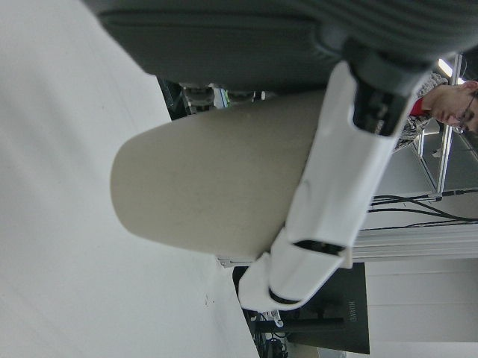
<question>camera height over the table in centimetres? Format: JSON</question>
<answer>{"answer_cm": 24.9}</answer>
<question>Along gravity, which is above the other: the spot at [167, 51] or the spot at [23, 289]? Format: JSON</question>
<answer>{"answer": "spot at [167, 51]"}</answer>
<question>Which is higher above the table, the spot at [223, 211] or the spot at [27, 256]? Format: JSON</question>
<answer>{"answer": "spot at [223, 211]"}</answer>
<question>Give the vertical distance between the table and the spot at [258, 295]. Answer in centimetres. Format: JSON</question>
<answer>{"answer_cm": 22.3}</answer>
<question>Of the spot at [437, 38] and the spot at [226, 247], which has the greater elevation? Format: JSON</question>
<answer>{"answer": "spot at [437, 38]"}</answer>
